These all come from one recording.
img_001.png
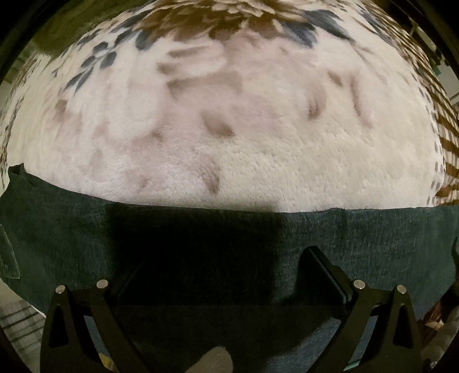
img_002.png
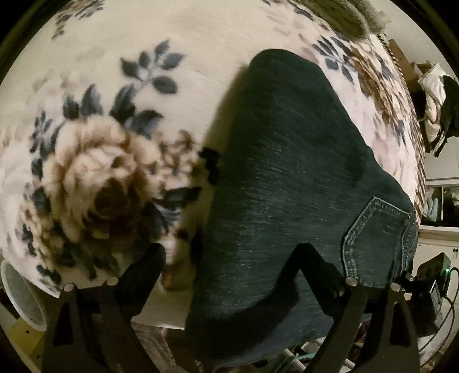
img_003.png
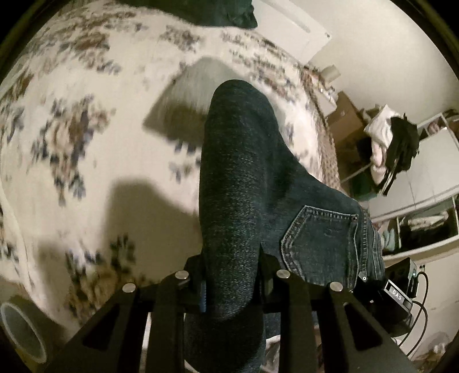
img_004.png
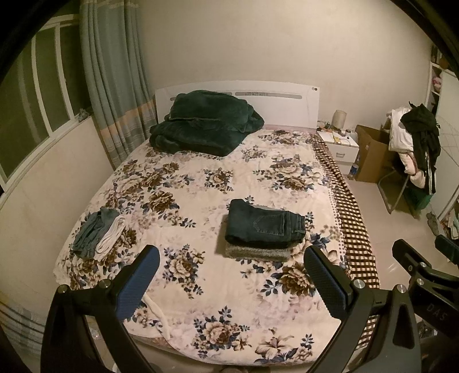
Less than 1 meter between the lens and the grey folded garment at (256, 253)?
yep
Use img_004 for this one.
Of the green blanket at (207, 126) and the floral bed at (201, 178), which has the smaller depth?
the floral bed
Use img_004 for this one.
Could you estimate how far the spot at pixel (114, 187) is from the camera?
1.053 meters
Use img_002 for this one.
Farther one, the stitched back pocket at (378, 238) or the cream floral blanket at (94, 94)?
the stitched back pocket
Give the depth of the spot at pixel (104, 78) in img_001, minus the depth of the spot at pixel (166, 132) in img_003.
-0.242 meters
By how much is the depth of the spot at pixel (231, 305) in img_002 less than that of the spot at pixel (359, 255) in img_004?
0.536 meters
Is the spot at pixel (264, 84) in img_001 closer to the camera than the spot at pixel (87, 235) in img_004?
yep
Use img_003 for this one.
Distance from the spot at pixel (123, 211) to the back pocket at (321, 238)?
0.300 meters
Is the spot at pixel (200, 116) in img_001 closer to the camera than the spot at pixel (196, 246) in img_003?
yep
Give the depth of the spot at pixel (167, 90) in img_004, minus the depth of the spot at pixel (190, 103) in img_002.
1.565 meters
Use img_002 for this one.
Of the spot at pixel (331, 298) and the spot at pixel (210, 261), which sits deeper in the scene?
the spot at pixel (210, 261)
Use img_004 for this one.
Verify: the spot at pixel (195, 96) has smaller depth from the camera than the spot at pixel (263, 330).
nope
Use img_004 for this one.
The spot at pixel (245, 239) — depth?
0.636 meters
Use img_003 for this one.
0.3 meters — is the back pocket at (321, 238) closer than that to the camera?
yep
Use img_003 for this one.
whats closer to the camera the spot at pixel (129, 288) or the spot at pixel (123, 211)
the spot at pixel (129, 288)
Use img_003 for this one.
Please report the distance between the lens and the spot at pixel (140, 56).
0.355 meters
